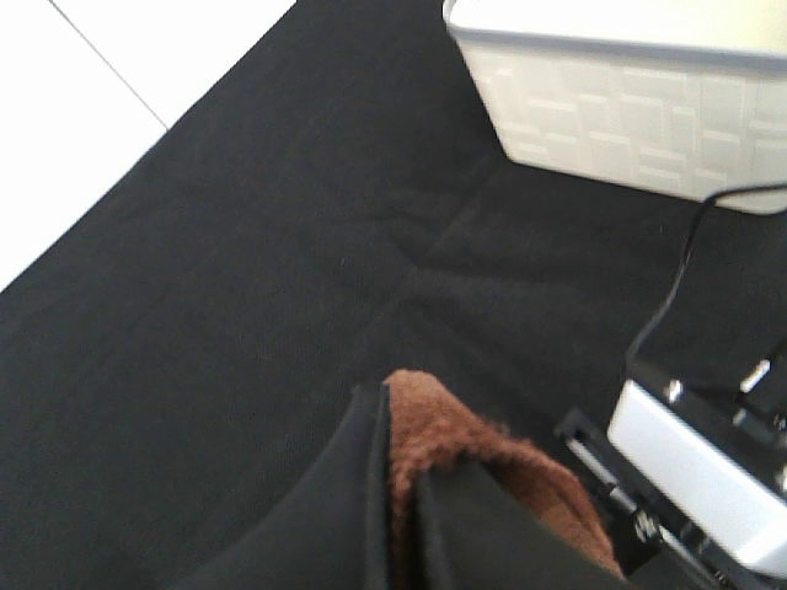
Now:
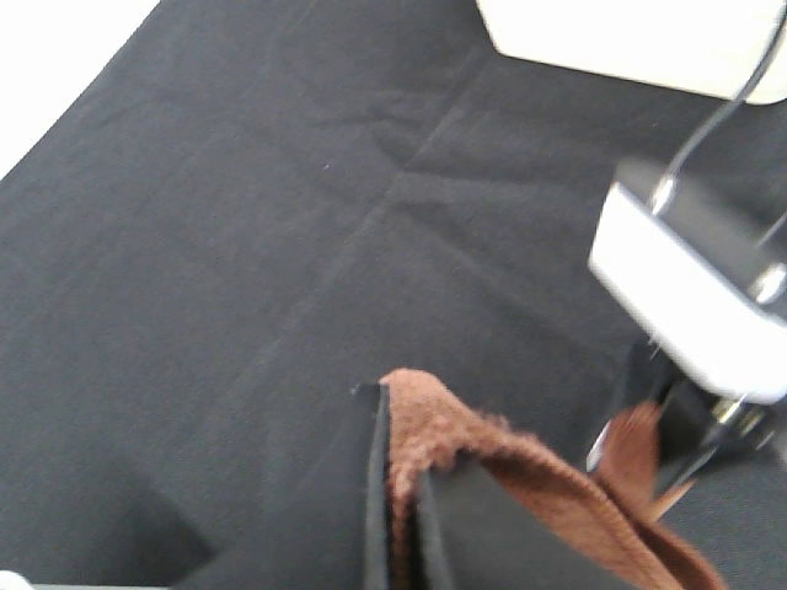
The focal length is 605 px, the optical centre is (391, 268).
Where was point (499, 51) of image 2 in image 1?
[510, 158]
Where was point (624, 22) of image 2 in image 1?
[626, 137]
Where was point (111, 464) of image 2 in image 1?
[113, 559]
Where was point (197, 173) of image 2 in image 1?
[218, 265]
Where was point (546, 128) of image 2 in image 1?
[555, 230]
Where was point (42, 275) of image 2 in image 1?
[59, 361]
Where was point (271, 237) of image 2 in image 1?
[286, 328]
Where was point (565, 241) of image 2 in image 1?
[575, 340]
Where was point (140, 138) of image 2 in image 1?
[166, 230]
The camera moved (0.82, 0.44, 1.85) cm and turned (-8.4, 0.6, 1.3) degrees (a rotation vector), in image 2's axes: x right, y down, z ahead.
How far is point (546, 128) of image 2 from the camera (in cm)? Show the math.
Same point in image 1: (555, 230)
Lens distortion: small
With the camera's turn undone = (555, 230) rotated by (8.4, -0.6, -1.3) degrees = (550, 136)
Parallax in y = 136 − 128 = 8 px, too small to triangulate
Depth ≈ 63.2 cm
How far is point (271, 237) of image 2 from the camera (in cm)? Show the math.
Same point in image 1: (286, 328)
Lens distortion: small
With the camera's turn undone = (286, 328) rotated by (8.4, -0.6, -1.3) degrees = (280, 242)
Parallax in x = 280 − 271 = 9 px, too small to triangulate
Depth ≈ 71.1 cm
